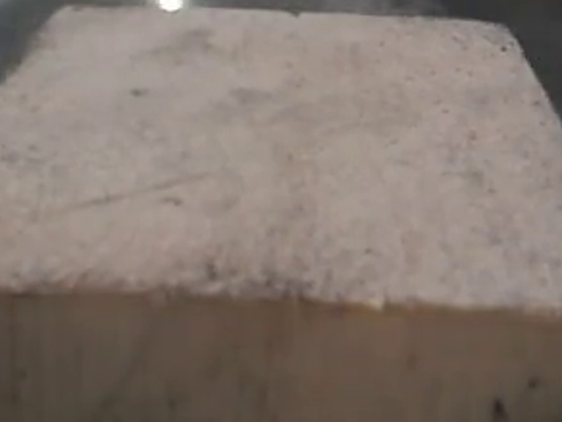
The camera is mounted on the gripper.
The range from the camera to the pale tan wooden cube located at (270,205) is 104 mm.
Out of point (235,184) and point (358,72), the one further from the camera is point (358,72).
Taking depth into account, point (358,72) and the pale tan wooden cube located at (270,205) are 34 mm apart.
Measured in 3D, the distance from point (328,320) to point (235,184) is 21 mm.
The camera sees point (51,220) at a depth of 100 mm.
